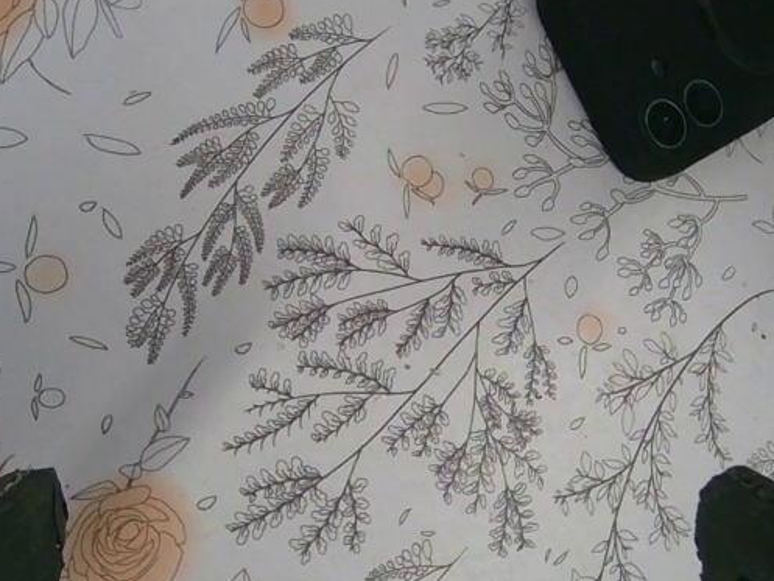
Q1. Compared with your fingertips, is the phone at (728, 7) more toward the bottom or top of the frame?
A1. Top

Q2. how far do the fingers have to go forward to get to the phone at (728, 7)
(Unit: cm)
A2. Approx. 16.6 cm

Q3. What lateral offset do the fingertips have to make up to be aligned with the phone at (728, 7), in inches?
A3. Right 4.6 in

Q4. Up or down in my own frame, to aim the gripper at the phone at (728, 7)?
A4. Up

